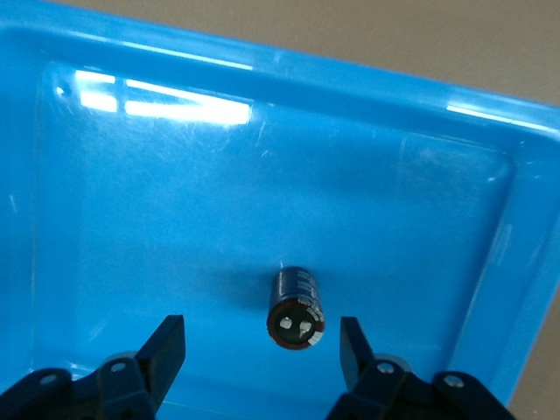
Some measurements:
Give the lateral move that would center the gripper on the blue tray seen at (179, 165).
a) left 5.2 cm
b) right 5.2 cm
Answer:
a)
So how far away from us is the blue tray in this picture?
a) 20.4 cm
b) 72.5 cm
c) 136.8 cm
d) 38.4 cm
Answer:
a)
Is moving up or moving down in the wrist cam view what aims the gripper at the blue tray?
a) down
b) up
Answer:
b)
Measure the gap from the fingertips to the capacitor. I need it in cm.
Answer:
2.1 cm
